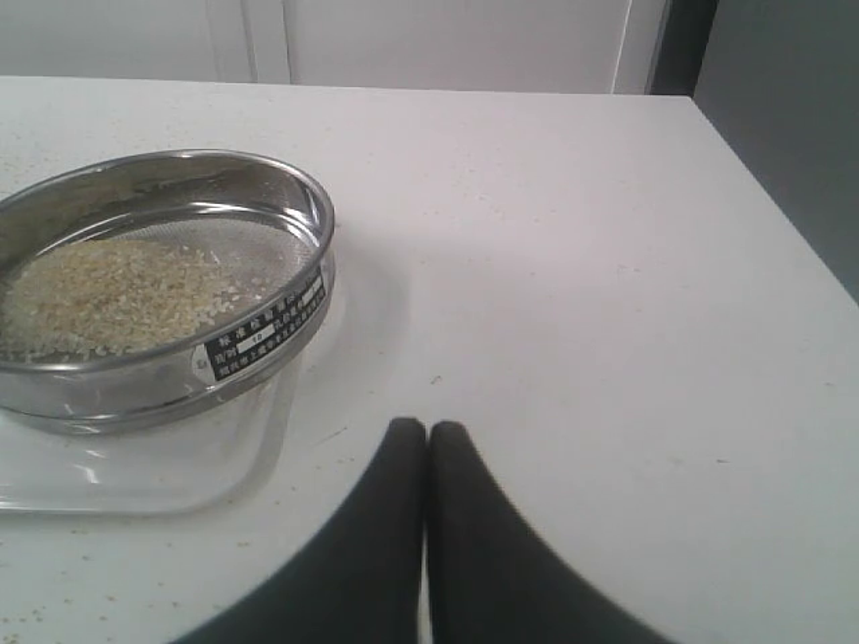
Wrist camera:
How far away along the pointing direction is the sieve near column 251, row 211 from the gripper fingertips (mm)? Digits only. 340
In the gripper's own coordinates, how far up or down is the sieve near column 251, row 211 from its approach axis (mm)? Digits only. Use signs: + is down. 33
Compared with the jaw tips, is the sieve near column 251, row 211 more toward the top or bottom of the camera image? top
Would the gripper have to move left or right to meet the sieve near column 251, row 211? left
